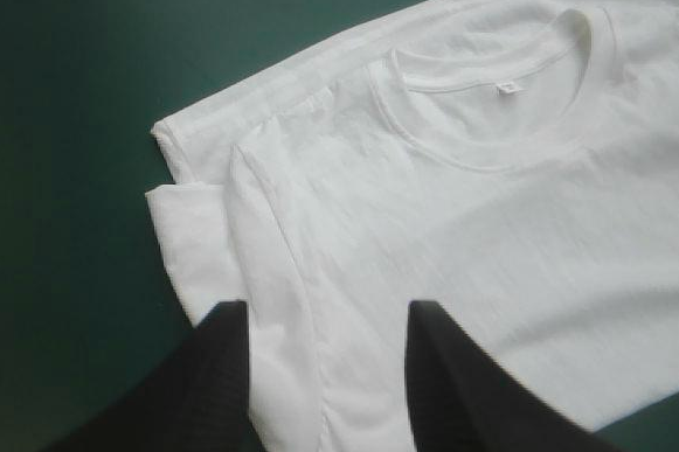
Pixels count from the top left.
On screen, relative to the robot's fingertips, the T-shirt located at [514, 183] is higher.
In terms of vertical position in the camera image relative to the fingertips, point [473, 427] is further down.
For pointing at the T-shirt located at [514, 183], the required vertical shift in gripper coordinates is down.
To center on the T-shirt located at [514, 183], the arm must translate right.
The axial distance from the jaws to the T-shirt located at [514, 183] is 283 millimeters.
